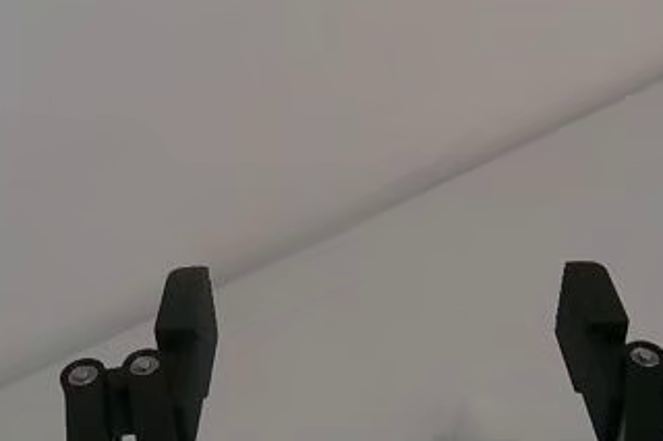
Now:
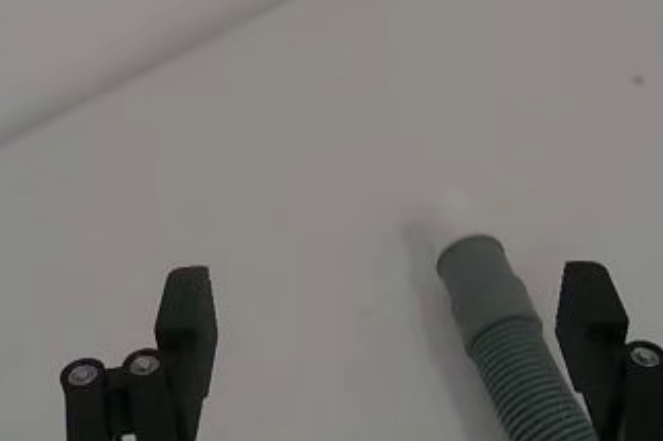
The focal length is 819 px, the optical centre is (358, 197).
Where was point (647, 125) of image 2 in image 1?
out of view
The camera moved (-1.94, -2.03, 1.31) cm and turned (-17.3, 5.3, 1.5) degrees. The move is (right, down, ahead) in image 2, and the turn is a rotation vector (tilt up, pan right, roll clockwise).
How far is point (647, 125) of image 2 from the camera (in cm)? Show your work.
Match in image 1: out of view, so can't triangulate
Depth ≈ 36.5 cm
